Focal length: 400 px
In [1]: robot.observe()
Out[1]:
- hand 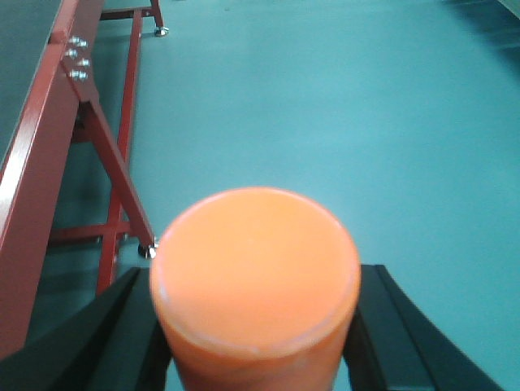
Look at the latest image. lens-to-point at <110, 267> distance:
113 centimetres
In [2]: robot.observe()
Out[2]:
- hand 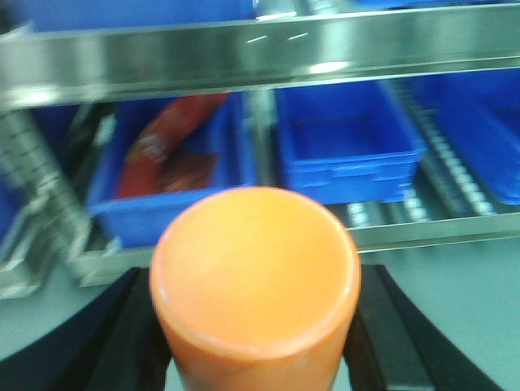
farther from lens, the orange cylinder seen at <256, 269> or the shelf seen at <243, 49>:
the shelf
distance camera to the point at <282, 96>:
124 centimetres
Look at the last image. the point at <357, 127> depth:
133 centimetres
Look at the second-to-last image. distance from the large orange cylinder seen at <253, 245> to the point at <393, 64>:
198 centimetres
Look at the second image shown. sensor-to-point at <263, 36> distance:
57 centimetres
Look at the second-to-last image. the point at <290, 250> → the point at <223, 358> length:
3 centimetres
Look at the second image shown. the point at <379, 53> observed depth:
61 centimetres
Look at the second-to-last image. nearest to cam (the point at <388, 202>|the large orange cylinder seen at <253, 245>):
the large orange cylinder seen at <253, 245>
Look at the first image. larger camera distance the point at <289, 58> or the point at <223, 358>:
the point at <289, 58>
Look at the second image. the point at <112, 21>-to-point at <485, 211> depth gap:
54 centimetres
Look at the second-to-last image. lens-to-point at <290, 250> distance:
10 centimetres
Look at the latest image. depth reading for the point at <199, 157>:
124 centimetres
